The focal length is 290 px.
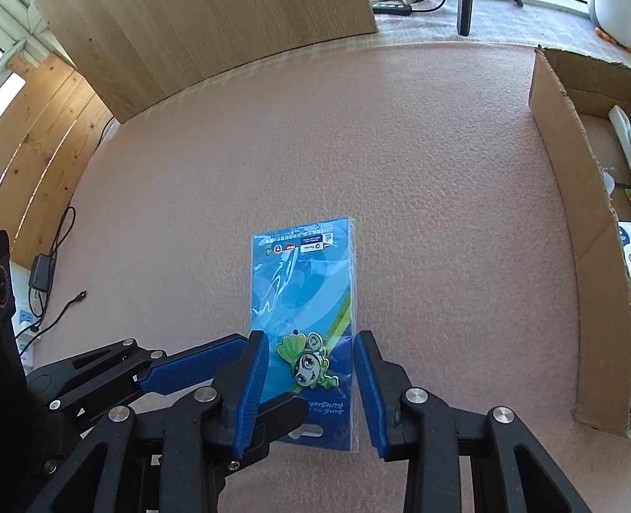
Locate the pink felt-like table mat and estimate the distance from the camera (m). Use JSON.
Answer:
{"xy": [428, 147], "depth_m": 0.206}

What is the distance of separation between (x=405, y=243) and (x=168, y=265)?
0.21 m

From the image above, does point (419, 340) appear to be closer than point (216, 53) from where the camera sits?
Yes

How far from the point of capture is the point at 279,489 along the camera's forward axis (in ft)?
0.49

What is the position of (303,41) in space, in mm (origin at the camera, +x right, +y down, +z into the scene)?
(-15, -297, 328)

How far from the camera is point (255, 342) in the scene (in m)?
0.11

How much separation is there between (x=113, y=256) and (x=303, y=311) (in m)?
0.30

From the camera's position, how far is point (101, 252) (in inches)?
12.78

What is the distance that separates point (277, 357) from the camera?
0.14 m

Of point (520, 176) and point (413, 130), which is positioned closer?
point (520, 176)

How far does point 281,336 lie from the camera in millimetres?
141

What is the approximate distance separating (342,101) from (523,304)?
0.766ft

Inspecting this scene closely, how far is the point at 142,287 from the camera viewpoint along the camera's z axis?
263 millimetres

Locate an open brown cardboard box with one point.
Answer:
[588, 212]

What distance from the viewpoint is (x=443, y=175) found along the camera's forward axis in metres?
0.19

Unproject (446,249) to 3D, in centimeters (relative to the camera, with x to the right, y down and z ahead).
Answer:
(8.4, -0.5, 17.5)

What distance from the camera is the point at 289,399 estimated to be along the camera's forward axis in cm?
11.0

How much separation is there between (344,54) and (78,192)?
1.858ft

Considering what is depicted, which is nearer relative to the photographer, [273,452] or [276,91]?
[273,452]
